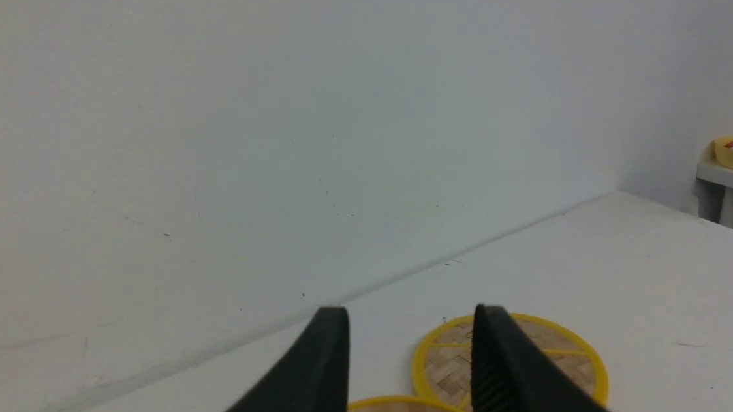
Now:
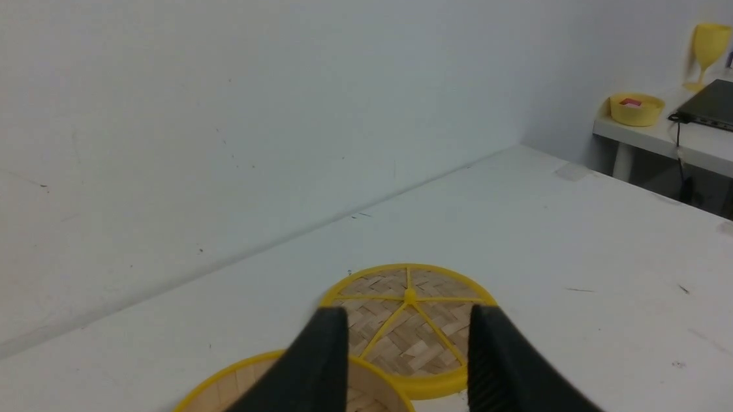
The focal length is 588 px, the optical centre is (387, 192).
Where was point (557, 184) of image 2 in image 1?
[660, 232]
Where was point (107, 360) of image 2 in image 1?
[217, 399]
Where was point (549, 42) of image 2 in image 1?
[646, 86]
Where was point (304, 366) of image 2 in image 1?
on the gripper
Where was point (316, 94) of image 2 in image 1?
[411, 145]
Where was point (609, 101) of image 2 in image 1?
[714, 144]
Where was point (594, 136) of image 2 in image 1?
[698, 181]
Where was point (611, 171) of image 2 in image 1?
[717, 218]
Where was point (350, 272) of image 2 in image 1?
[445, 319]
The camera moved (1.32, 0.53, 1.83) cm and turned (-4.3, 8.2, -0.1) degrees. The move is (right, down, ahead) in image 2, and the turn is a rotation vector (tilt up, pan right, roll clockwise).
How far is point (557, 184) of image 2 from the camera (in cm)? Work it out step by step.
Match in image 1: (660, 232)
Lens distortion: small
With the camera's turn undone = (660, 232) rotated by (4.3, -8.2, 0.1) degrees = (563, 187)
Parallax in x = 563 - 557 = 6 px, too small to triangulate
Depth ≈ 103.5 cm
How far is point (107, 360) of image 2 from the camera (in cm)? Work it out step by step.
Match in image 1: (217, 399)
Lens distortion: small
With the camera's turn undone = (217, 399) rotated by (4.3, -8.2, 0.1) degrees = (126, 360)
Parallax in x = 126 - 107 = 19 px
Pixels from centre = 126 - 387 = -261 px
Depth = (focal length * move right - pixels from centre * move ahead) / parallax = (588 * 1.32 - (-261) * 1.83) / 19 = (776.16 - (-477.63)) / 19 = 1253.79 / 19 = 66.0 cm
